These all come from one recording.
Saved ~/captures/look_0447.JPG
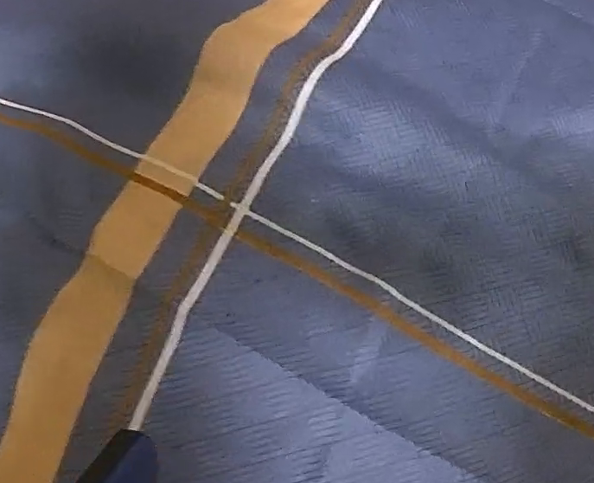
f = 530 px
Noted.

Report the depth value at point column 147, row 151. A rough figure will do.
Approximately 19 cm
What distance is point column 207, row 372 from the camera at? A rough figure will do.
Approximately 16 cm
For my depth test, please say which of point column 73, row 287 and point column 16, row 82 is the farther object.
Point column 16, row 82
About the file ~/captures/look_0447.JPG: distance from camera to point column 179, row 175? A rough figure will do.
Approximately 19 cm
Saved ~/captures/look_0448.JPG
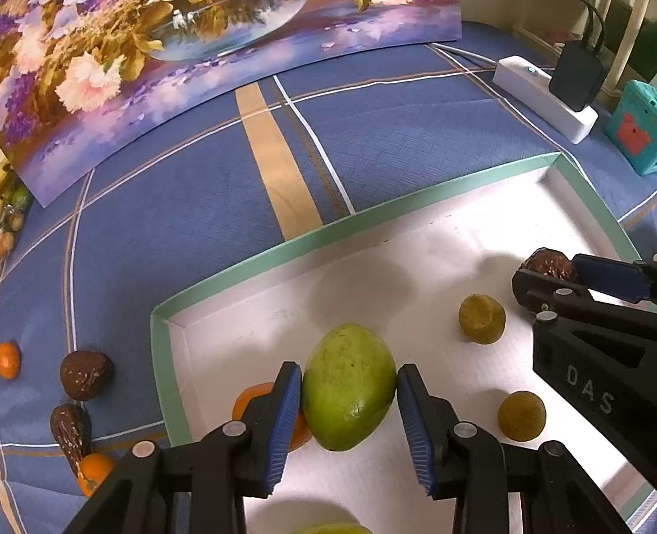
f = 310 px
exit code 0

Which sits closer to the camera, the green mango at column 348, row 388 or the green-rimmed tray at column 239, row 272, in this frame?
The green mango
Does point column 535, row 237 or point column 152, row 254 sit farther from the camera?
Point column 152, row 254
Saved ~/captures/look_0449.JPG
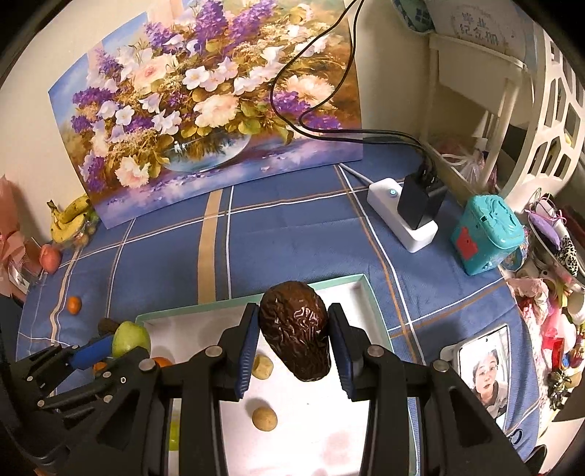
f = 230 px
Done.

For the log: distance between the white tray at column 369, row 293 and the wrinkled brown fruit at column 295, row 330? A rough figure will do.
Approximately 14 cm
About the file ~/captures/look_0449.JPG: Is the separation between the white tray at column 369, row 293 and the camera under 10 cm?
No
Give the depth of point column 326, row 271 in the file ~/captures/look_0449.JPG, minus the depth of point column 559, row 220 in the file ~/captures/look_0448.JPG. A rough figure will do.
9 cm
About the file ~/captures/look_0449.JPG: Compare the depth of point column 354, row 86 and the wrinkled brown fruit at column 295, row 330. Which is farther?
Point column 354, row 86
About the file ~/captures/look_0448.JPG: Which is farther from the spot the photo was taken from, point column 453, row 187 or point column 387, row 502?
Point column 453, row 187
